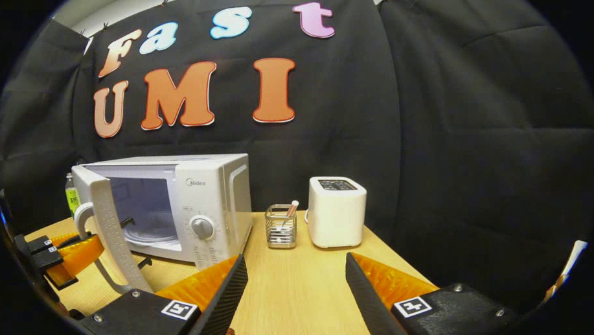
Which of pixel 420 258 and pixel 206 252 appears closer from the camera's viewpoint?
pixel 206 252

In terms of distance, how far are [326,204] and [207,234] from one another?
244mm

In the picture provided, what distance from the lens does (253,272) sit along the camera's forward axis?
343 mm

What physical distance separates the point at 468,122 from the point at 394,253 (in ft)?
1.68

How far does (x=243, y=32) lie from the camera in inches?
26.46

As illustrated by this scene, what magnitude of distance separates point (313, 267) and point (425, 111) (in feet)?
2.30

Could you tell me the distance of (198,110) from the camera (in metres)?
0.70

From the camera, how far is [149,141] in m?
0.69

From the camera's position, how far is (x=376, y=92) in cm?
75.1

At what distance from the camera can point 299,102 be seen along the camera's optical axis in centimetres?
73.7

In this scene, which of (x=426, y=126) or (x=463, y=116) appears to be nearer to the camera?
(x=463, y=116)

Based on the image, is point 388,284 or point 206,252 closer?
point 388,284

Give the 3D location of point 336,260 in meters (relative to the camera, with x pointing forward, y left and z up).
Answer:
(0.387, -0.083, -0.219)

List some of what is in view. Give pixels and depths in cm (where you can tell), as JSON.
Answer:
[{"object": "wire basket", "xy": [281, 226]}, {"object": "toaster", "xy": [337, 211], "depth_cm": 42.2}, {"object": "microwave", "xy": [189, 206], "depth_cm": 29.4}]

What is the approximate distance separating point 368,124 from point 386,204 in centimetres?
37.2

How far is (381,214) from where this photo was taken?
0.80 m

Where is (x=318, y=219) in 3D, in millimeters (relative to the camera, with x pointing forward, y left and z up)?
(437, -47, -129)

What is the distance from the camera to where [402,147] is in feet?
2.50
